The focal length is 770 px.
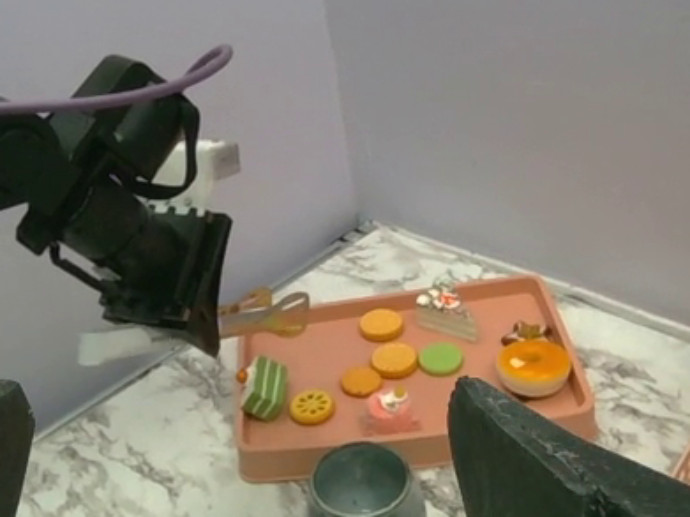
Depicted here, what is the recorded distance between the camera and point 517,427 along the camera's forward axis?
114 mm

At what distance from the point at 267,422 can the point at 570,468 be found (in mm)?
687

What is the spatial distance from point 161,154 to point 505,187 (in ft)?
1.71

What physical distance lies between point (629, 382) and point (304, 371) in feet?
1.07

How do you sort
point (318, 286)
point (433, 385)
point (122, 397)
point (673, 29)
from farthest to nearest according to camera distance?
point (318, 286), point (122, 397), point (433, 385), point (673, 29)

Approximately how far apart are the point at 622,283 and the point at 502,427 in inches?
31.60

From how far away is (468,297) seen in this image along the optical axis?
88.8 cm

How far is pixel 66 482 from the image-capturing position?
74.9 centimetres

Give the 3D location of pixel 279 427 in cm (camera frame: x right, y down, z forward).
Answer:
(-6.6, 16.9, 75.5)

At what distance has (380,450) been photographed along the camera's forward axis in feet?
2.04

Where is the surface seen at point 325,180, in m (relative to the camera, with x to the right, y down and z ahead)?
(-0.030, -0.107, 1.084)

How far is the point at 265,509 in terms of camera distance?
69.2 centimetres

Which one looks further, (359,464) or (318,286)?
(318,286)

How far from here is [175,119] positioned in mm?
504

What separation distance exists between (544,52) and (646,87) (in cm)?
10.8

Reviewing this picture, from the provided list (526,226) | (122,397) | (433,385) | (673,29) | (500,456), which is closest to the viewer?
(500,456)

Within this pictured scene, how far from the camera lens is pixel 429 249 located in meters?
1.03

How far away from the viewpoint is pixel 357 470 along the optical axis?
0.62m

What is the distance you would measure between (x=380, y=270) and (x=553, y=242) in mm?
214

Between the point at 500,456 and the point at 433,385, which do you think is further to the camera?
the point at 433,385

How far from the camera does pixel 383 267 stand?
1.01m

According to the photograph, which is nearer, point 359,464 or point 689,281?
point 359,464

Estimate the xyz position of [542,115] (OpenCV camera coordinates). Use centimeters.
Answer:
(20.4, -14.9, 84.0)
